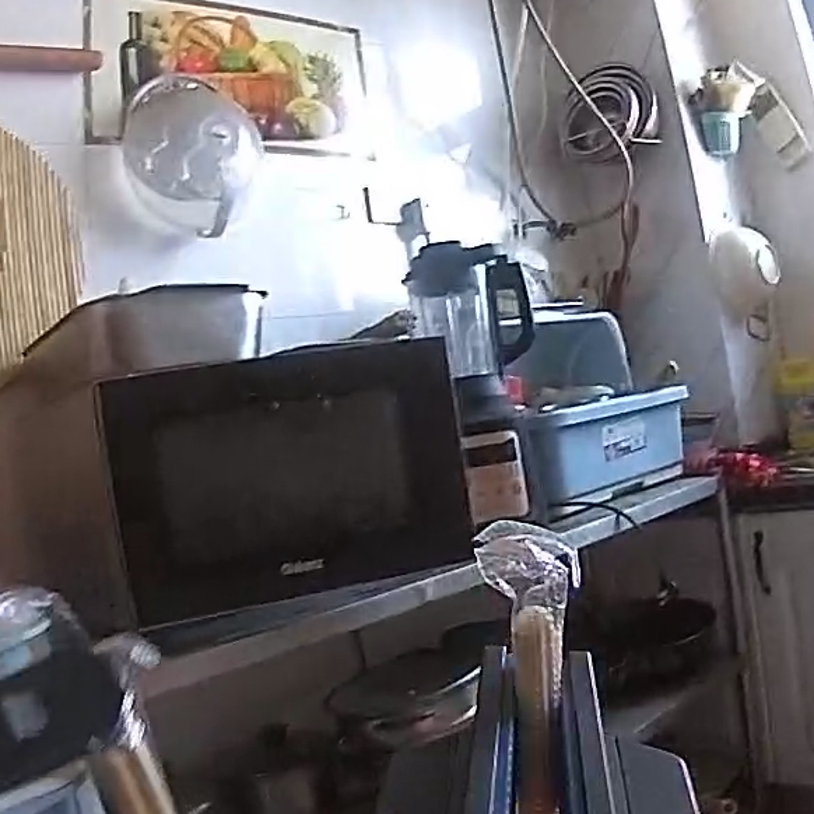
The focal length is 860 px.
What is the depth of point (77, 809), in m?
0.737
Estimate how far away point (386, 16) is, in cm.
157.4
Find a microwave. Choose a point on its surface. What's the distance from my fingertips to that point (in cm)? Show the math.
Where the fingertips would meet: at (540, 703), depth ≈ 12.9 cm
Microwave: at (203, 490), depth ≈ 82.7 cm
Ahead = object depth - fingertip depth = 82.7 - 12.9 = 69.8 cm
Right of the fingertips ≈ -33.5 cm
Down from the fingertips ≈ -1.3 cm
Distance = √(ahead² + right² + down²) = √(69.8² + (-33.5)² + (-1.3)²) = 77.4 cm
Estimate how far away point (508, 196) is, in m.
1.803
